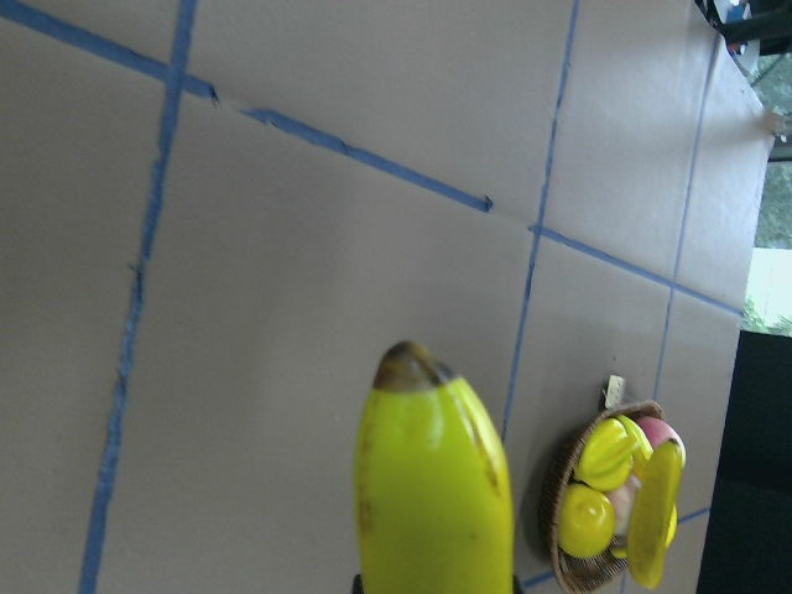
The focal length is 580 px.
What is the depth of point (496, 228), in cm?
55.6
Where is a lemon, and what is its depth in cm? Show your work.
Location: (587, 526)
Edges: (584, 558), (590, 487)
Size in pixels = √((590 − 584)² + (558 − 487)²) = 71 px
True size ≈ 7.4 cm
Depth = focal length × true size ÷ size in pixels = 580 × 7.4 ÷ 71 = 60.5 cm
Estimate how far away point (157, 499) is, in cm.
34.8
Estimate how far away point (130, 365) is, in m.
0.328
